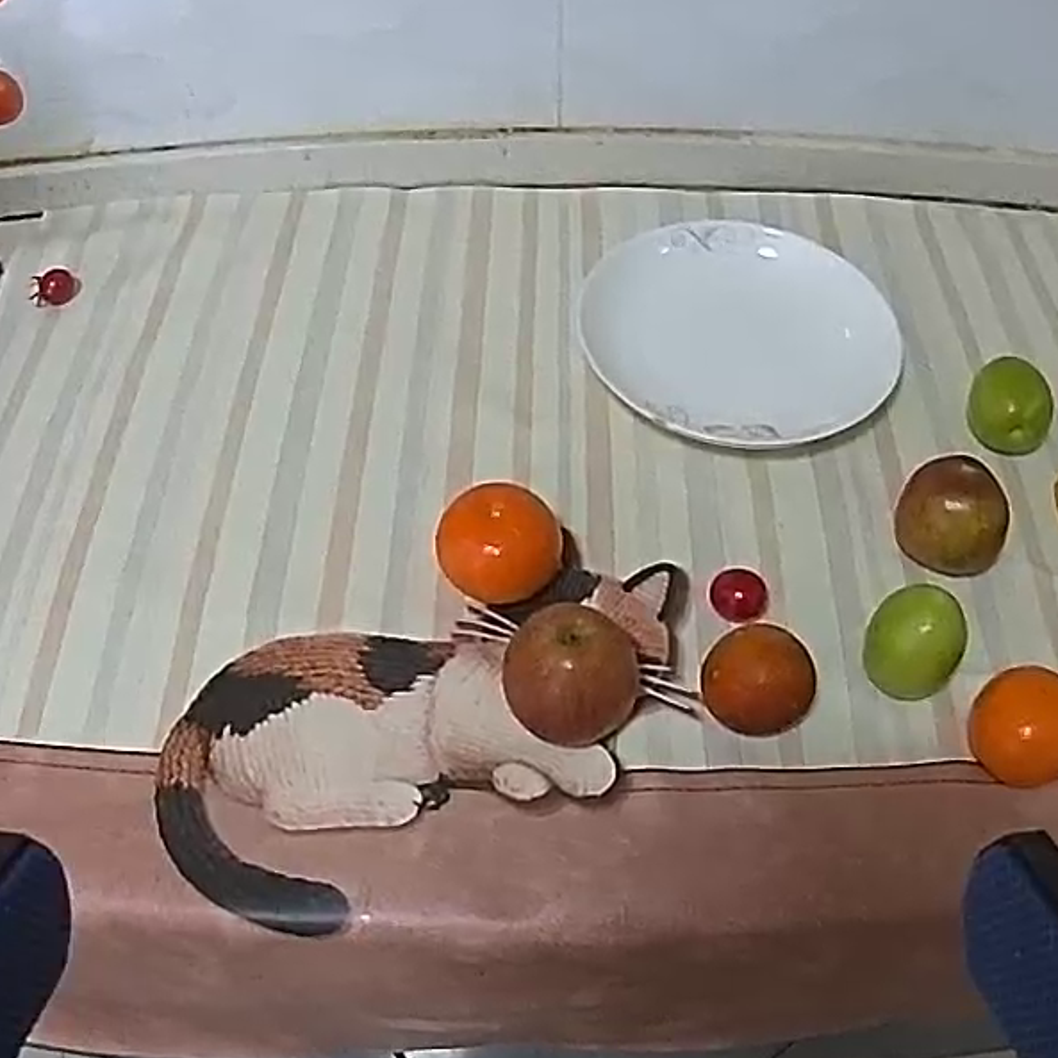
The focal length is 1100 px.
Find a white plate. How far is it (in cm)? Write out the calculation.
Location: (735, 334)
Endpoints: (578, 335), (900, 335)
Size in the image = 900 - 578 = 322 px
Real size: about 20.9 cm
Distance = focal length * real size / size in the image = 1100 * 20.9 / 322 = 71.4 cm
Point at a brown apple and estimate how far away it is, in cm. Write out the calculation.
Location: (568, 664)
Endpoints: (521, 625), (621, 725)
Size in the image = sqrt((621 - 521)^2 + (725 - 625)^2) = 141 px
Real size: about 6.7 cm
Distance = focal length * real size / size in the image = 1100 * 6.7 / 141 = 52.3 cm
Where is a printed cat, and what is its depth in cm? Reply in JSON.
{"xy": [339, 728], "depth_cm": 54.0}
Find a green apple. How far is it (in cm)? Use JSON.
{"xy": [914, 641], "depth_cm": 51.2}
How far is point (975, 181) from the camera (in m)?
0.79
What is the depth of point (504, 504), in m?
0.56
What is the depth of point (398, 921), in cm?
47.9
